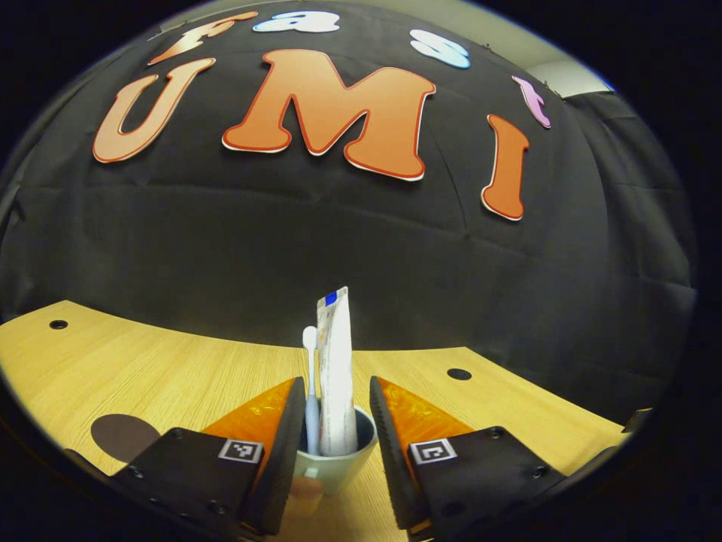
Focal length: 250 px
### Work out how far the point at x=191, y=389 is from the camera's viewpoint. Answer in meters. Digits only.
0.253

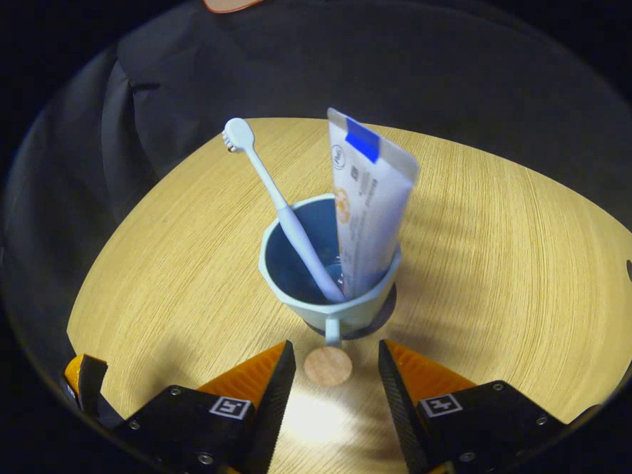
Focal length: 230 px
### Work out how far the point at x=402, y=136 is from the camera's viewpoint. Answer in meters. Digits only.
0.384

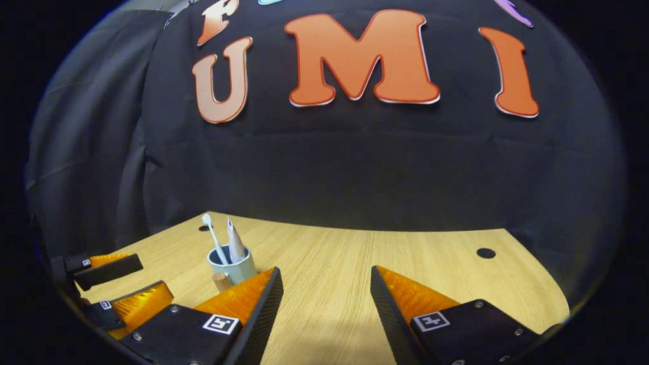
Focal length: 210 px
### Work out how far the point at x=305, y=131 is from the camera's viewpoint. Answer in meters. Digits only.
0.507

